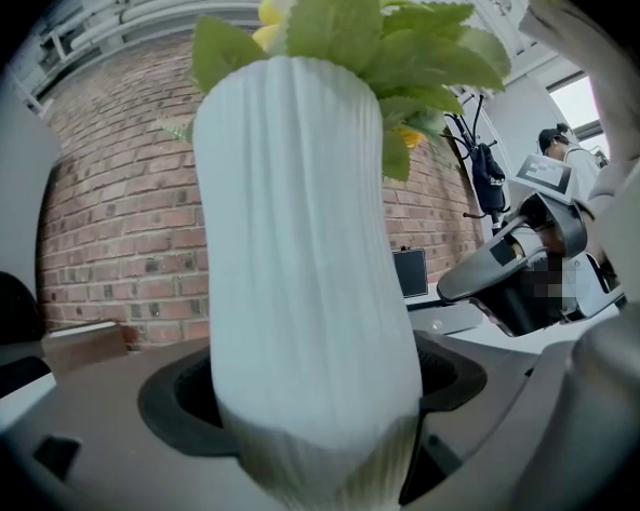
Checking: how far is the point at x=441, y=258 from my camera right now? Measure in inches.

26.2 in

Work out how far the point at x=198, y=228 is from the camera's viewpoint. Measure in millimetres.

369 mm

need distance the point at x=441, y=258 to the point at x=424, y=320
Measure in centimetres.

53.6 cm

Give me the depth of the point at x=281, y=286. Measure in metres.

0.054 m

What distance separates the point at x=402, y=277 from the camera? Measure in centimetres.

37.4 cm

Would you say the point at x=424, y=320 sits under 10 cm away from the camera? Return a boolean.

false

